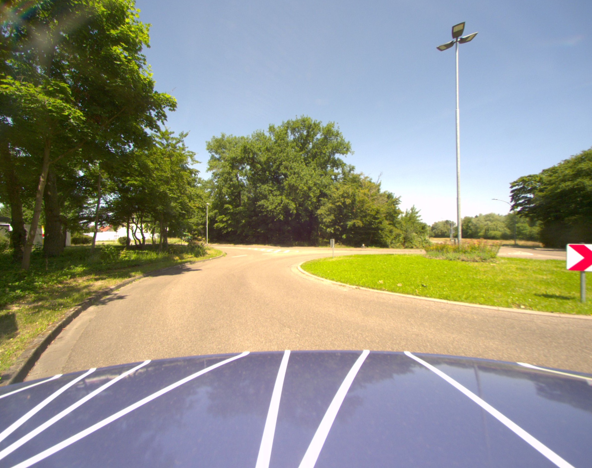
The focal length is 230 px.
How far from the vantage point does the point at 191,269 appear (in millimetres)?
11428

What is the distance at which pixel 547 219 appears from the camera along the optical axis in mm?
32024

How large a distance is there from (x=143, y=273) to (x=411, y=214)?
37.8 meters

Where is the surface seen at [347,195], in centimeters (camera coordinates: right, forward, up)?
(598, 2765, 460)

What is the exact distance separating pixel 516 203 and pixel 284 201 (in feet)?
114

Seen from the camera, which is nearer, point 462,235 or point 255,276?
point 255,276

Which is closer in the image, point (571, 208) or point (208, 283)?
point (208, 283)

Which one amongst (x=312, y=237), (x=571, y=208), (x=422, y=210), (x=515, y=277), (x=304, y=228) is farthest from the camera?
(x=312, y=237)

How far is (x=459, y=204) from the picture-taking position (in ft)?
34.0

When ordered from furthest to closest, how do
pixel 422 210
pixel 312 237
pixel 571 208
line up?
1. pixel 312 237
2. pixel 422 210
3. pixel 571 208

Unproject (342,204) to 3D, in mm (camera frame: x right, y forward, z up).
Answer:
(5570, 28197, 3581)

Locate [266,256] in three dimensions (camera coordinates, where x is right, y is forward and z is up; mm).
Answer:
(-2262, 17362, -1687)

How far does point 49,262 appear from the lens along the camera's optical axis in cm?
1002

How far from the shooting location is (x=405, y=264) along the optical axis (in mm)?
10019

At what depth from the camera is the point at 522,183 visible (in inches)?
1393

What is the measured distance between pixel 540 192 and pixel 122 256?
1951 inches

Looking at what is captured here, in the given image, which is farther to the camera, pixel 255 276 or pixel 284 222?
pixel 284 222

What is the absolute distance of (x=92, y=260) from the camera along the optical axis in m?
10.8

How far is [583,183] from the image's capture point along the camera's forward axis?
81.7 ft

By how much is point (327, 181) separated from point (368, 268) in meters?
23.6

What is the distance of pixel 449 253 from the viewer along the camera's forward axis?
10.2 metres

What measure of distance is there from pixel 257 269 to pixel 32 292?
7.34 metres

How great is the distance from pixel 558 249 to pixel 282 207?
32.8 metres
